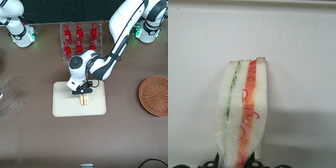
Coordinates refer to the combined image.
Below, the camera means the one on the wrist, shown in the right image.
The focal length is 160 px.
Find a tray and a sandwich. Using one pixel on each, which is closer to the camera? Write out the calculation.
Tray: at (322, 49), depth ≈ 20.5 cm
Sandwich: at (242, 103), depth ≈ 14.3 cm
Depths: 14.3 < 20.5
Answer: sandwich
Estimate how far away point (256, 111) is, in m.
0.14
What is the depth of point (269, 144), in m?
0.22
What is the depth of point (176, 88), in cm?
22.1
